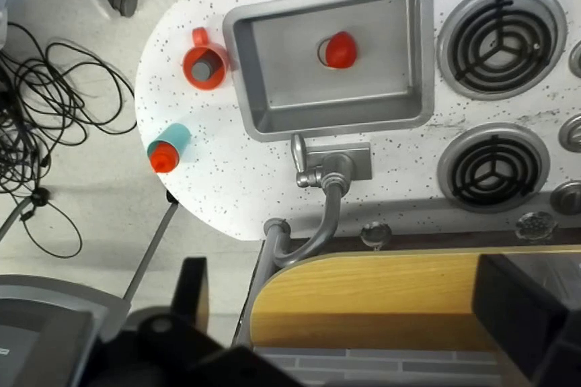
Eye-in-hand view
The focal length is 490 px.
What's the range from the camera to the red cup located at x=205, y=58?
Approx. 60.1 centimeters.

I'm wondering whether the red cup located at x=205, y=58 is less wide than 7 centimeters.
Yes.

